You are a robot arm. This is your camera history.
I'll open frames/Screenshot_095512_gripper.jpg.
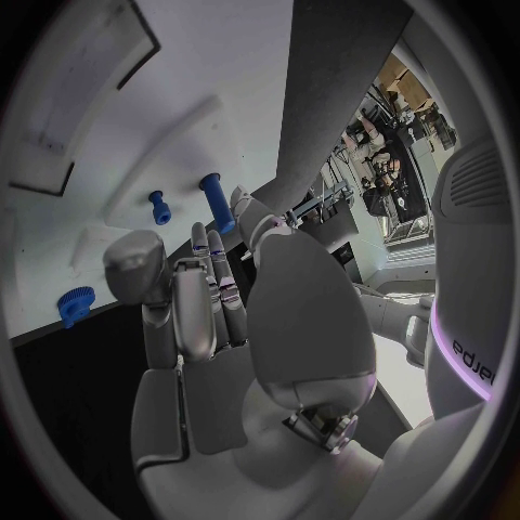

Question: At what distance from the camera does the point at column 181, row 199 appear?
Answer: About 12.4 centimeters from the camera.

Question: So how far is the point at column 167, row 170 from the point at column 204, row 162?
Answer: 3.1 centimeters

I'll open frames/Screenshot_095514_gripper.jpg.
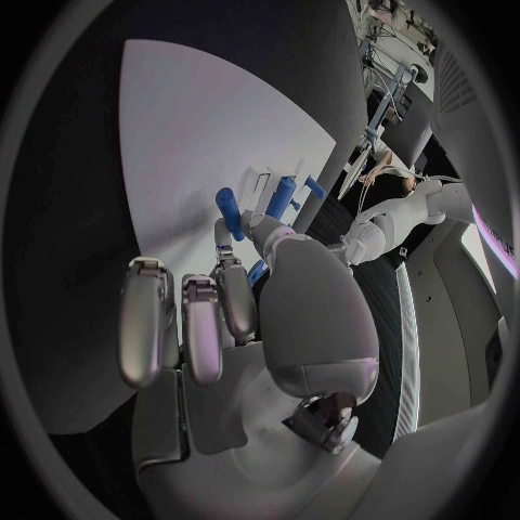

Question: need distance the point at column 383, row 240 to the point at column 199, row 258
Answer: Roughly 44.6 centimeters.

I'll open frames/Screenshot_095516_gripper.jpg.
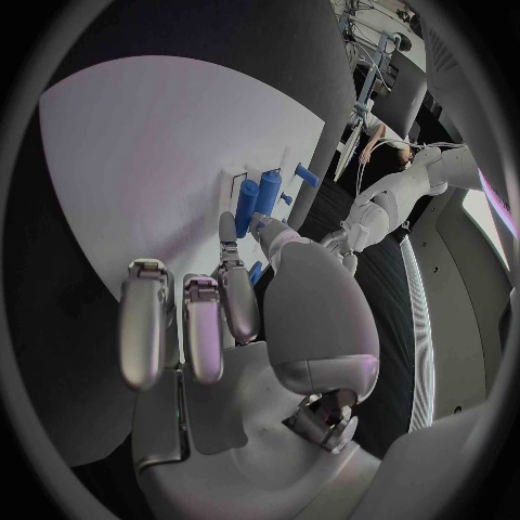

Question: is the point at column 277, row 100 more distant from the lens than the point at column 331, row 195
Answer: no

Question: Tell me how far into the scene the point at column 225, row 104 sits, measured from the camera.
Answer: About 8.2 centimeters from the camera.

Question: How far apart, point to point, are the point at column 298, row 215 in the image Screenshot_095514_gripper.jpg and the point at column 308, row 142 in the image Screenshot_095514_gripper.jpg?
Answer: They're about 27.1 centimeters apart.

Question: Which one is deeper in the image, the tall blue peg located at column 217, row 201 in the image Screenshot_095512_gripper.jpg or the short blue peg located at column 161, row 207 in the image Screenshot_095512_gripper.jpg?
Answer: It would be the tall blue peg.

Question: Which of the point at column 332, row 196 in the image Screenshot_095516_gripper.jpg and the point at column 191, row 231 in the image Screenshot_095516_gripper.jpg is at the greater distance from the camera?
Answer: The point at column 332, row 196 in the image Screenshot_095516_gripper.jpg is farther.

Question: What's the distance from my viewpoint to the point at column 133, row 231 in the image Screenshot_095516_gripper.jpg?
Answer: Around 7.5 centimeters.

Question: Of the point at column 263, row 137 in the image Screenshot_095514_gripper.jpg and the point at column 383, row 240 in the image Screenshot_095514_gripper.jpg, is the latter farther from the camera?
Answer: yes

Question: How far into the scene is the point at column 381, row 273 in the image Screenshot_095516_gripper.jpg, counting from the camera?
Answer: I'd say 139.6 centimeters.

